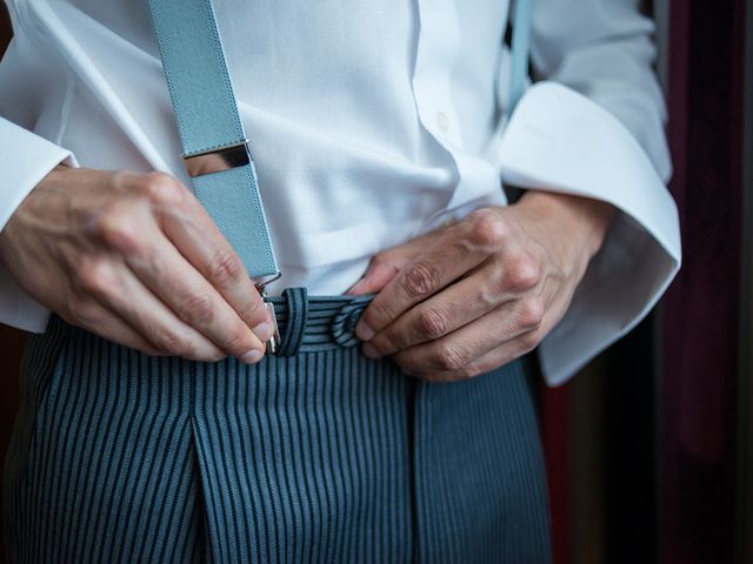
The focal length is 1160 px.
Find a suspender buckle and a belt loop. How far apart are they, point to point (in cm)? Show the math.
Suspender buckle: pixel (272, 314), depth ≈ 56.1 cm
Belt loop: pixel (293, 321), depth ≈ 56.9 cm
Offset in the image plane ≈ 1.0 cm
Depth offset = 56.9 - 56.1 = 0.8 cm
Total distance = √(offset in the image plane² + depth offset²) = √(1.0² + 0.8²) = 1.3 cm
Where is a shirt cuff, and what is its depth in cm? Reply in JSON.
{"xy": [605, 175], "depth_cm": 67.6}
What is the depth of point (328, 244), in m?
0.597
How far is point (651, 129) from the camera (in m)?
0.736
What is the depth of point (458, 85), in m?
0.661
